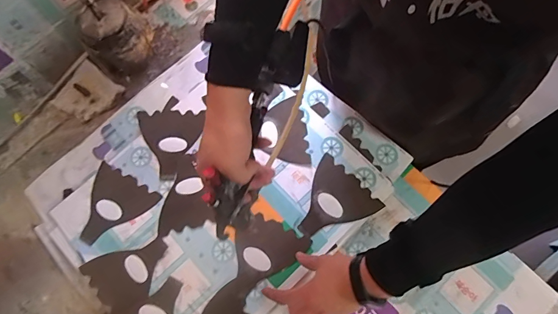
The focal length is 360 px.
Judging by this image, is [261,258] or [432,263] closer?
[432,263]

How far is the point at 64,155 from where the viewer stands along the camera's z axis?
670 millimetres

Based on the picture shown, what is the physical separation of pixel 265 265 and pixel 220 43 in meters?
0.356

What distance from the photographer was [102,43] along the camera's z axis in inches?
24.05

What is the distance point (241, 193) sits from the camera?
45.0 cm

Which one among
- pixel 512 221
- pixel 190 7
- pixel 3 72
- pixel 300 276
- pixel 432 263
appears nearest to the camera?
pixel 512 221

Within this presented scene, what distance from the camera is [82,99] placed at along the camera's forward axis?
27.18 inches

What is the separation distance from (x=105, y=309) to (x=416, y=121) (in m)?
0.566

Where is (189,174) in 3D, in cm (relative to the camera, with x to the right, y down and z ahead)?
(-15.5, 3.1, 62.9)

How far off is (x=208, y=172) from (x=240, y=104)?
0.081 metres

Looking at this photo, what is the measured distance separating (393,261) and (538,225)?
0.155m

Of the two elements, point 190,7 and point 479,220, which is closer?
point 479,220

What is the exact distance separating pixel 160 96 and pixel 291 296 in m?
0.441

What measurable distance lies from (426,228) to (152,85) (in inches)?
21.55

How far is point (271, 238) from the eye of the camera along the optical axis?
0.588 m

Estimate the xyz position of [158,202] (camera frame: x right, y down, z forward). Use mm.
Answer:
(-206, 77, 619)

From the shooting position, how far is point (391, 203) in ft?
2.013

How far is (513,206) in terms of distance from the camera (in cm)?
35.9

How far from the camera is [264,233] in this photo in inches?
23.30

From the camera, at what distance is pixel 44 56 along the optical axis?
67.1 cm

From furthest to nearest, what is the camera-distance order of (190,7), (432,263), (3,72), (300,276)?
1. (190,7)
2. (3,72)
3. (300,276)
4. (432,263)

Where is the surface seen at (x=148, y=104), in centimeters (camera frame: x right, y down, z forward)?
(-24.6, -9.9, 69.0)

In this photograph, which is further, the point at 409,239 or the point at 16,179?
the point at 16,179
